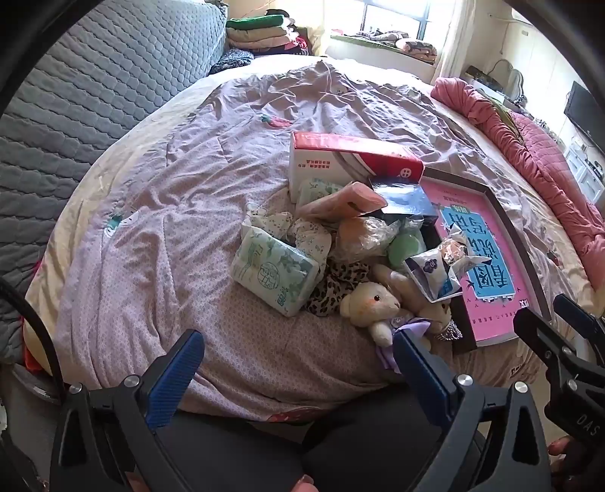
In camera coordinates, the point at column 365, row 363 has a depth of 197 mm.
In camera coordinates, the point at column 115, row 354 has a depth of 170 mm.
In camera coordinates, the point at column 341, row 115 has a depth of 471 mm.
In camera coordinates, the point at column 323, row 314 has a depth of 213 mm.
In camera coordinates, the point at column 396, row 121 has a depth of 516 mm.
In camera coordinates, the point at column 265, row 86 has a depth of 528 mm.
